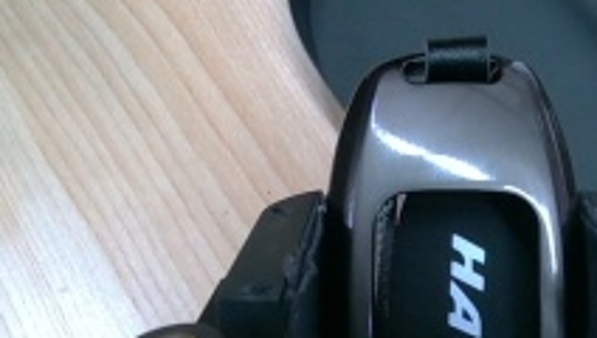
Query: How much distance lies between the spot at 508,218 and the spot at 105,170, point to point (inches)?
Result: 8.3 in
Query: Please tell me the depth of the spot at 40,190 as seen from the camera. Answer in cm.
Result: 27.1 cm
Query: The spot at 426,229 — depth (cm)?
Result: 8.6 cm
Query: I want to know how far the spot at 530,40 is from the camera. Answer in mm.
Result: 226 mm
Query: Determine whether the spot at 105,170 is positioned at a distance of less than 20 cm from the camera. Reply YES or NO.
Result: NO
